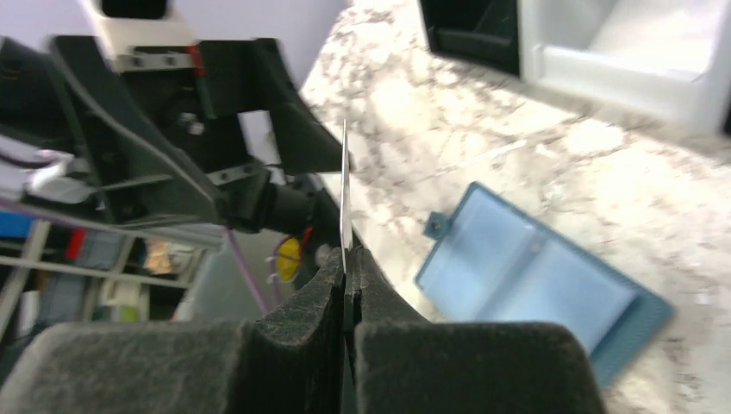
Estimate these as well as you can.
- pixel [501, 97] camera depth: 0.315 m.
- pixel [714, 334] camera depth: 0.179 m.
- pixel [119, 115] camera depth: 0.181 m.
- pixel [493, 111] camera depth: 0.318 m.
